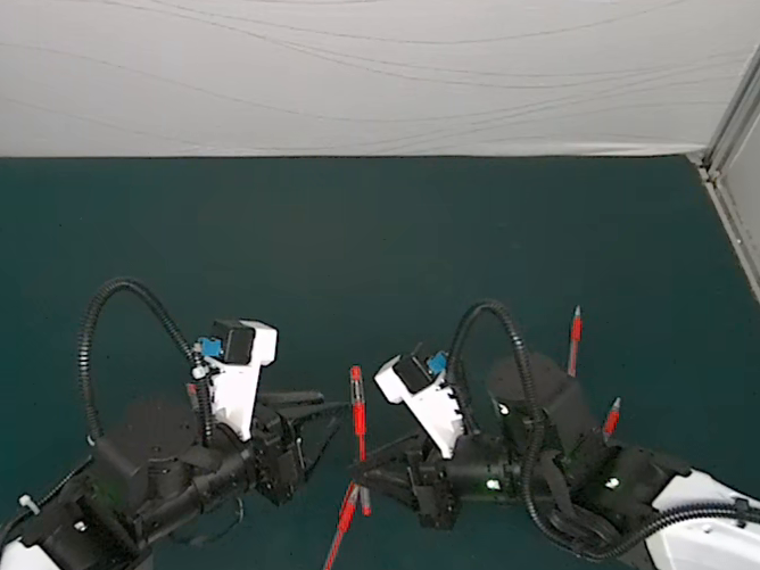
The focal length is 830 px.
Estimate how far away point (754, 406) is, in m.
0.991
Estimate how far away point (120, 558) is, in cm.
59.8
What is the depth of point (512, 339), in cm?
59.9
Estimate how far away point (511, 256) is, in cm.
114.7
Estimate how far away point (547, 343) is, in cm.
104.3
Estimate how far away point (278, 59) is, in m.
1.133
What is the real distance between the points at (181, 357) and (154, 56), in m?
0.578
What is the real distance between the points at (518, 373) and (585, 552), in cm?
13.9
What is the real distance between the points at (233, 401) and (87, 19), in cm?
61.8
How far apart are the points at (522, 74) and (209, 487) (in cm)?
77.8
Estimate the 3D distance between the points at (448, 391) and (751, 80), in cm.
75.3
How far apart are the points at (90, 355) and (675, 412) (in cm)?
73.3
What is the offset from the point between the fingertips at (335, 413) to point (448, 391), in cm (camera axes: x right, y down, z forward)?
9.6, -2.6, -3.4
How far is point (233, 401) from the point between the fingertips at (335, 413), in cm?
11.7
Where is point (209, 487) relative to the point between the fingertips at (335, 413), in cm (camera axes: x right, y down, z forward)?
-10.3, 3.8, -9.4
